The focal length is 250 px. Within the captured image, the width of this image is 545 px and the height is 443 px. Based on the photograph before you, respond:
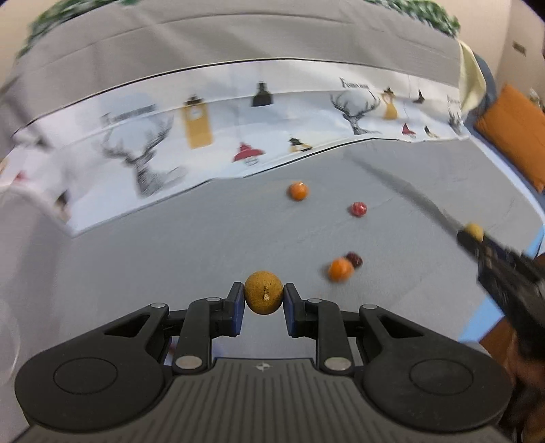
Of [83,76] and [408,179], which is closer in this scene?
[83,76]

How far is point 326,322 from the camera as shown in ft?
0.277

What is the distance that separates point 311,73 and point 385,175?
0.323 metres

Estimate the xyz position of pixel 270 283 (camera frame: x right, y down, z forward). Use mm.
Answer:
(3, 30, 132)

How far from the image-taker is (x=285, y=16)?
0.459 meters

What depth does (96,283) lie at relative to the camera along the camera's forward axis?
0.355 meters

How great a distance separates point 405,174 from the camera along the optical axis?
57.9cm

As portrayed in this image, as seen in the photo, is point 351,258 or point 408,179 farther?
point 408,179

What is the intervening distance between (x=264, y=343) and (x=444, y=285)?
13.69 inches

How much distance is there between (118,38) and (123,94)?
13.7 centimetres

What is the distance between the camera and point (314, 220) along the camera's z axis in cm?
47.7

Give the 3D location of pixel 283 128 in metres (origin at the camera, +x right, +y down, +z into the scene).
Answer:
(0.049, -0.260, 0.636)

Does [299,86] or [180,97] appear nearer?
[180,97]

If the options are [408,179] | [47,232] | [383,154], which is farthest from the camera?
[383,154]

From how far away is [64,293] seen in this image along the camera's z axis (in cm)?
31.2

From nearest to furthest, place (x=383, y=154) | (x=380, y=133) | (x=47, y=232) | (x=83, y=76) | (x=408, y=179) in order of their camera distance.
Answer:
(x=47, y=232) → (x=83, y=76) → (x=408, y=179) → (x=383, y=154) → (x=380, y=133)

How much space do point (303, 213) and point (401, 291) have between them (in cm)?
23.4

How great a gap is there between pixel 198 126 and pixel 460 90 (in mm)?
1125

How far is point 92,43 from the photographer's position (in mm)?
341

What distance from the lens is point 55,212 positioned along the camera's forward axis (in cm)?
37.2

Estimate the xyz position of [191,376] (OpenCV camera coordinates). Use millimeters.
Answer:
(-18, 37, 54)

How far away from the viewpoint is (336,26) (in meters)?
0.502

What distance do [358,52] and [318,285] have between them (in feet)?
2.111
